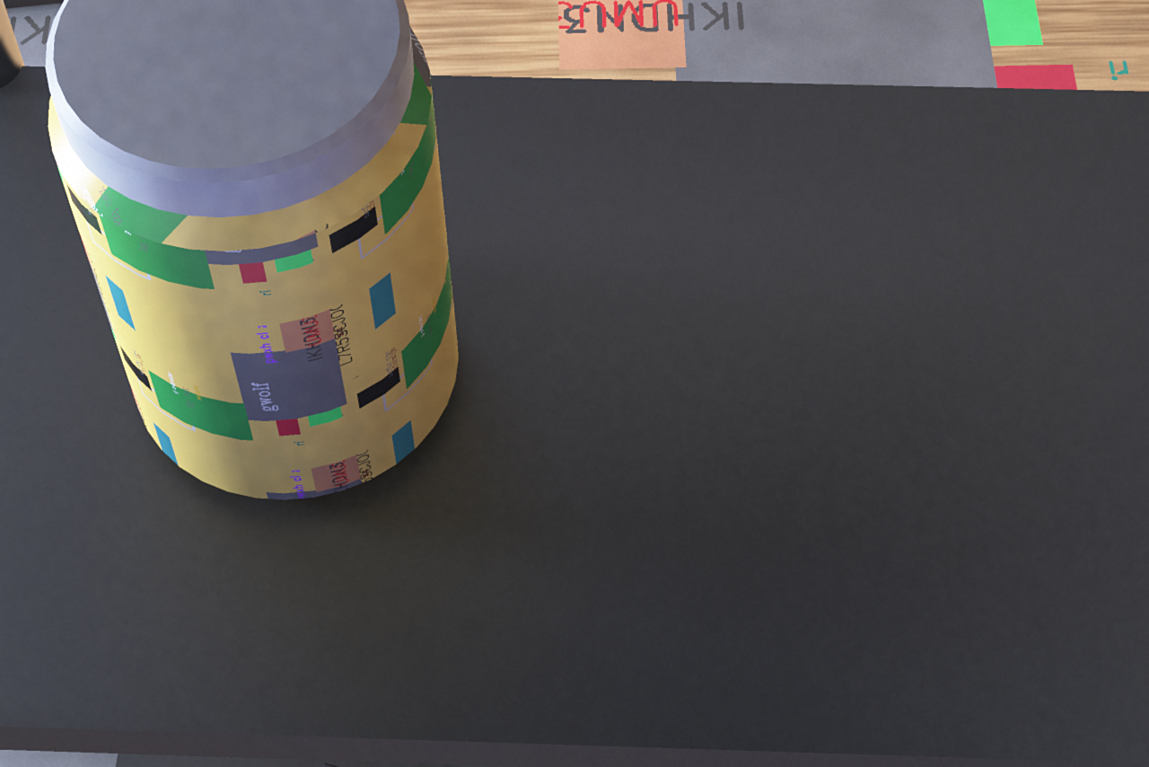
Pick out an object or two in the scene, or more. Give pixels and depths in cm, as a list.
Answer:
- jar (262, 229): 44.0 cm

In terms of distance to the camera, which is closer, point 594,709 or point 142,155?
point 142,155

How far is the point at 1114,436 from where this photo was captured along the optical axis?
0.538 metres

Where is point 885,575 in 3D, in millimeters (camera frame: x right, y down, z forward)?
(75, 46, 517)

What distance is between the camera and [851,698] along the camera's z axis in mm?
499

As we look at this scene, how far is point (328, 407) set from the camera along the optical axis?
495mm

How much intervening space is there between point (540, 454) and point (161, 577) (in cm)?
9.8

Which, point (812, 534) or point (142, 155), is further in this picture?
point (812, 534)

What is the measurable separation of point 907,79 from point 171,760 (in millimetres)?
453

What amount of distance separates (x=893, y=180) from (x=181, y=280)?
21.8 centimetres

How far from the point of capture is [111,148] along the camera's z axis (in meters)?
0.431

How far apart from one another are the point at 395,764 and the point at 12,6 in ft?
1.436

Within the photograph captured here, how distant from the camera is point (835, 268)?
0.568 meters

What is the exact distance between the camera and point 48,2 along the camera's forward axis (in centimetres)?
101.4

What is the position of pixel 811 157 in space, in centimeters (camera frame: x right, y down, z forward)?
(6.5, -6.2, 58.9)

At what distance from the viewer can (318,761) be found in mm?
787

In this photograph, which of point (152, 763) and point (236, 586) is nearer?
point (236, 586)

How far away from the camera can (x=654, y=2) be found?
101.3cm
